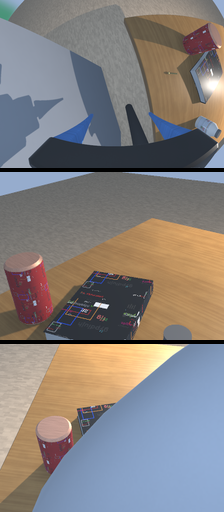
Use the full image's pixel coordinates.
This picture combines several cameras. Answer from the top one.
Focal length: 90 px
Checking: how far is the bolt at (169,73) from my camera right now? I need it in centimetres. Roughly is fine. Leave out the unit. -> 20
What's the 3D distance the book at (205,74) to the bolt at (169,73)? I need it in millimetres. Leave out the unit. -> 152
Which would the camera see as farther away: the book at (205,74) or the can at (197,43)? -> book
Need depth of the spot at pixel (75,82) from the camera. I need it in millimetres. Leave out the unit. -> 331
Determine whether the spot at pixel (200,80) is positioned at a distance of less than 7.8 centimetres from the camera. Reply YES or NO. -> NO.
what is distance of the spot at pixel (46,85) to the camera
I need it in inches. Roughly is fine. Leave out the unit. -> 7
